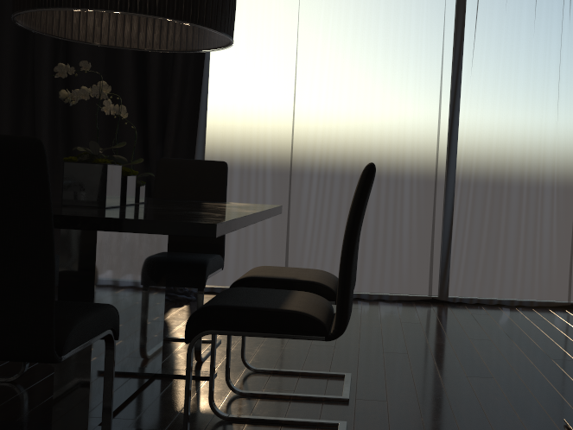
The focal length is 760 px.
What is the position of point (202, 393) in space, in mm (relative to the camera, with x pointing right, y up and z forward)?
(-338, -727, 3168)

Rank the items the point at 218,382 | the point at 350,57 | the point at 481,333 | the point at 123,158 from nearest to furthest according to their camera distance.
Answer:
1. the point at 123,158
2. the point at 218,382
3. the point at 481,333
4. the point at 350,57

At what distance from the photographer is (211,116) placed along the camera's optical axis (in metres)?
5.67

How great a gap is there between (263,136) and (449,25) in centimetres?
164

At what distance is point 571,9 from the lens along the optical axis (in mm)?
5606

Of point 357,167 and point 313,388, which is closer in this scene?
point 313,388

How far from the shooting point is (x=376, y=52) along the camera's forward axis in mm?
5669

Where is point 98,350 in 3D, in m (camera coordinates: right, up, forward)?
(-0.63, -0.46, 2.66)

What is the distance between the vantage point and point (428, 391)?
3.29 m

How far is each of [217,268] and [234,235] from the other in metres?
1.87

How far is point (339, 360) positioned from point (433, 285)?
2102 millimetres

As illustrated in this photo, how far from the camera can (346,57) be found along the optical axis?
18.6 ft

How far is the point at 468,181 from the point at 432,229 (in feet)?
1.49

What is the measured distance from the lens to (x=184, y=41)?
10.2 ft

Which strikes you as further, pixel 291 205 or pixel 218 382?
pixel 291 205

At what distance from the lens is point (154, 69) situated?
5.46 metres

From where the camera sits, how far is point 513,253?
567cm

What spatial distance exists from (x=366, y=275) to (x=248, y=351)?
197 centimetres

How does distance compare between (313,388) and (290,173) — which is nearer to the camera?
(313,388)

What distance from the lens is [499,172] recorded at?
567cm

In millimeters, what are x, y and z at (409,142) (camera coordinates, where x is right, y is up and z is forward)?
(922, 549, 5641)

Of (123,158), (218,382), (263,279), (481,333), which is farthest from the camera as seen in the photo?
(481,333)

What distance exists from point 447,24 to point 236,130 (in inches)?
69.7
